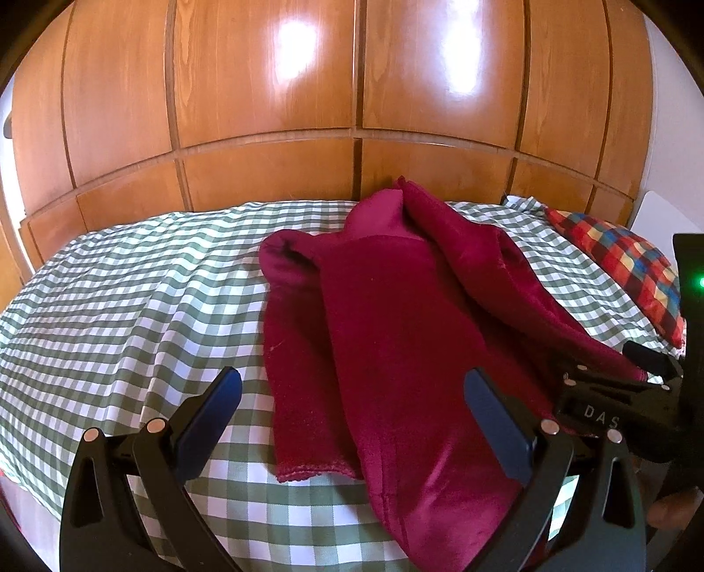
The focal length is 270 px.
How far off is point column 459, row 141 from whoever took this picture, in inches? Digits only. 20.3
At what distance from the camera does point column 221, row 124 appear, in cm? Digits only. 45.6
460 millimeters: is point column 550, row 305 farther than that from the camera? No
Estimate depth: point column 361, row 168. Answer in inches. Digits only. 21.8
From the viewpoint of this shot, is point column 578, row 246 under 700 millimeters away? Yes
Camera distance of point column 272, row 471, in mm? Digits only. 154
